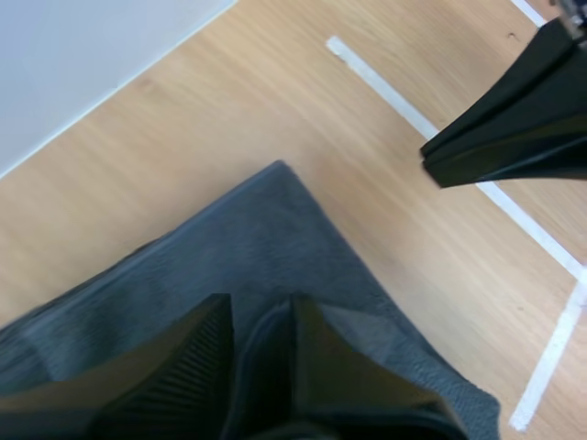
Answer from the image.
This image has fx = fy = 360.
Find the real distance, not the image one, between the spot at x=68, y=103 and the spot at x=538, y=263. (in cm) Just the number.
30.5
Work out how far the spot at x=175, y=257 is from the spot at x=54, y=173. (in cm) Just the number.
7.6
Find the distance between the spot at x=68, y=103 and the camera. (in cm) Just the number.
18.1
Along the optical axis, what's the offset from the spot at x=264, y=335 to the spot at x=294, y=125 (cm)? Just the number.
4.7
